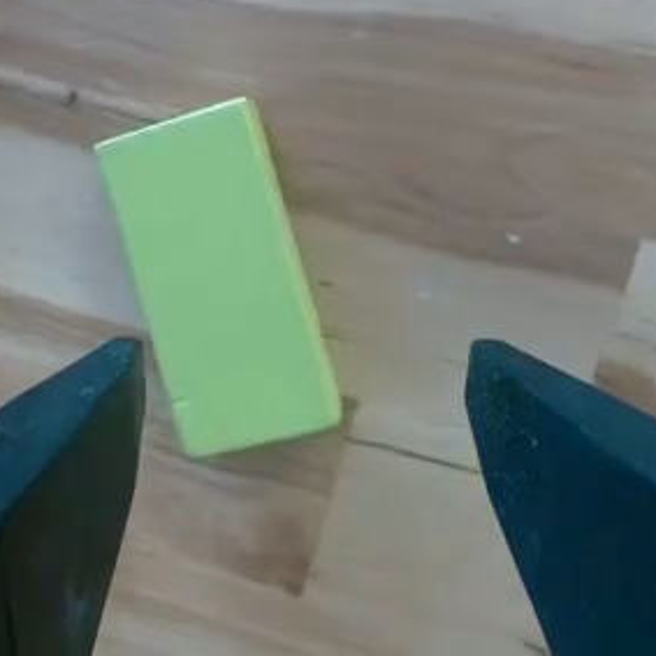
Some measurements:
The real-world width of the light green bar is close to 3.0 centimeters.
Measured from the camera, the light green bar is 13.6 centimeters away.
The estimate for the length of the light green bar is 6.1 centimeters.
